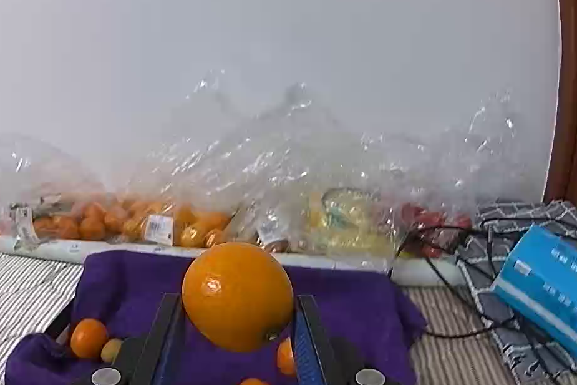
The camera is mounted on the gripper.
Q1. Which side of the purple towel at (121, 285) would you tap to send it toward the middle of the picture, right or left? Return JSON.
A1. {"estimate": "left"}

Q2. The blue tissue box at (547, 279) sits toward which compass direction, east or west, if this photo was taken with the camera level and looking north? Return JSON.
A2. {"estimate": "east"}

